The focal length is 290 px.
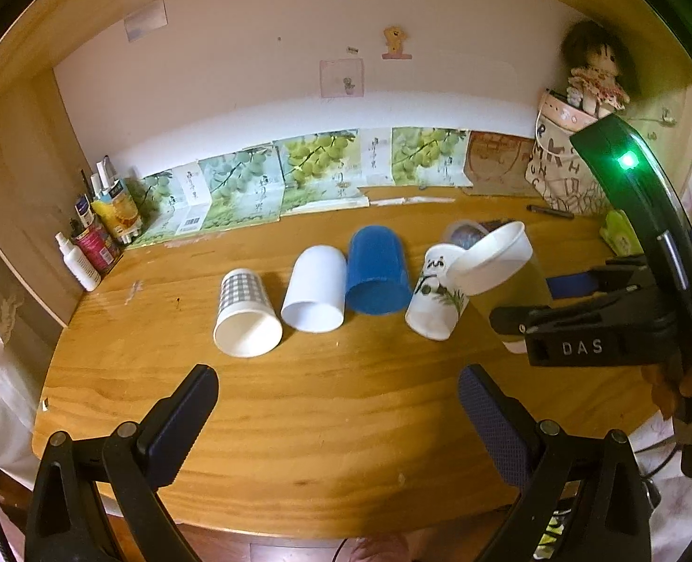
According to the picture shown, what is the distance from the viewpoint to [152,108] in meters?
0.366

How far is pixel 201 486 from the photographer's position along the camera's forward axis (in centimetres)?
20.7

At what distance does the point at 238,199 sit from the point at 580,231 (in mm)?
681

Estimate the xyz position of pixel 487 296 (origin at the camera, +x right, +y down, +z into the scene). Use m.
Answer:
(0.098, 0.011, 0.184)

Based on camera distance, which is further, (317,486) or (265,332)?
(265,332)

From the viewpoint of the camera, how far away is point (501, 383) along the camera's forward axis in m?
0.265

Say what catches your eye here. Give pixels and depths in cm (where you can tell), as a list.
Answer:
- checked cup [245,313]: 26.9 cm
- panda-print cup [436,295]: 27.8 cm
- doll [600,87]
- pen [551,212]: 44.4 cm
- blue cup [377,271]: 29.9 cm
- white cup [316,290]: 29.4 cm

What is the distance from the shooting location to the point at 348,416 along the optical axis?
0.259 metres

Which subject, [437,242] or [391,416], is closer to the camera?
[391,416]

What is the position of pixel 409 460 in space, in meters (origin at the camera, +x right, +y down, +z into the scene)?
(0.061, 0.165, 0.225)

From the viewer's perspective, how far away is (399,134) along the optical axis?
1.560ft

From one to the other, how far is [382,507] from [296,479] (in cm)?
8.3

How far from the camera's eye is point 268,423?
0.256m

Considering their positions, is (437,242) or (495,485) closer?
(495,485)

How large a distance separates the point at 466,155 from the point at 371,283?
0.394m

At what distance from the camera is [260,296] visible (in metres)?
0.297

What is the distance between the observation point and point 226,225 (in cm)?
47.7

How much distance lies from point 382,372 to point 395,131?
1.350 ft
